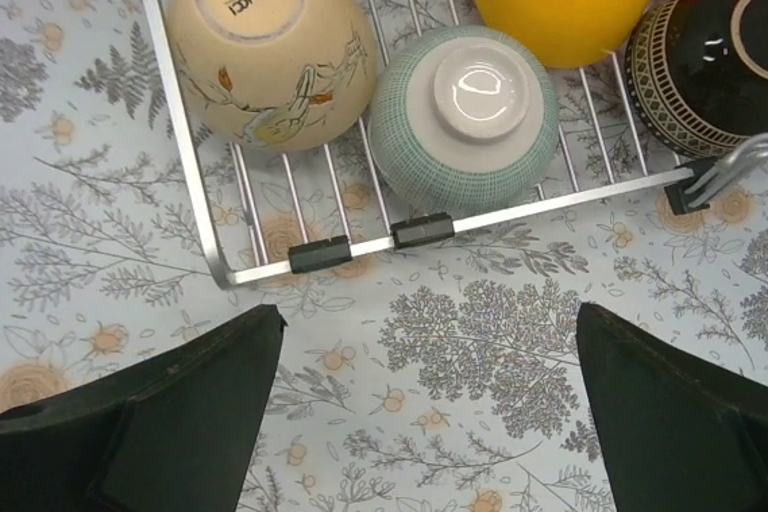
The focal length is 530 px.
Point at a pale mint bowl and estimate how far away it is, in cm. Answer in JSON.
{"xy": [463, 133], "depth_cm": 25.4}
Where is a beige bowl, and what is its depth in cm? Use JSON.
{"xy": [271, 38], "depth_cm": 23.9}
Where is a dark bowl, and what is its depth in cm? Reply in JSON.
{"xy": [721, 69], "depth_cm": 28.5}
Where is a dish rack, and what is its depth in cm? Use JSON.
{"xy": [691, 184], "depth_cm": 31.2}
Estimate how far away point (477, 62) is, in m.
0.256
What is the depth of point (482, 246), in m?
0.357
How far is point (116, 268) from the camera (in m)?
0.323
